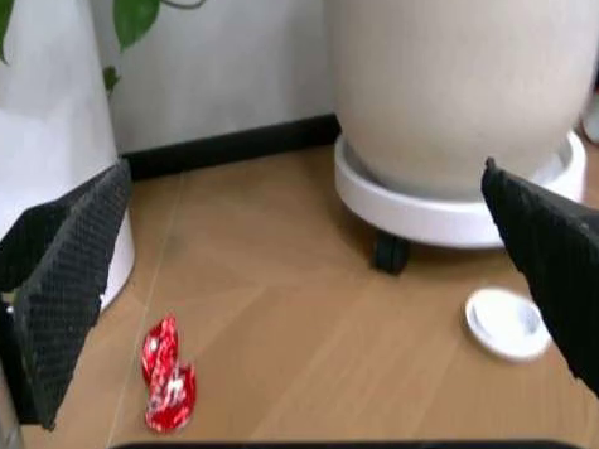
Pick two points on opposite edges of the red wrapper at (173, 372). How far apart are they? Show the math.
Physical size ≈ 6.3 cm
Opposite edges: (143, 375), (193, 371)
Size in the image = √((193 − 143)² + (375 − 371)²) = 50 px
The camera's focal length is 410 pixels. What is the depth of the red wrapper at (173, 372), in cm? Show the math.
Depth = focal length × physical size / size in the image = 410 × 6.3 / 50 = 51.7 cm
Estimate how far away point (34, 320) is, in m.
0.073
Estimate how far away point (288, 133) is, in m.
1.062
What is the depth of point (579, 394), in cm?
45.7
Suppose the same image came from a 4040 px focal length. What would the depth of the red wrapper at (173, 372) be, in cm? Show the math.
Depth = focal length × physical size / size in the image = 4040 × 6.3 / 50 = 509.0 cm
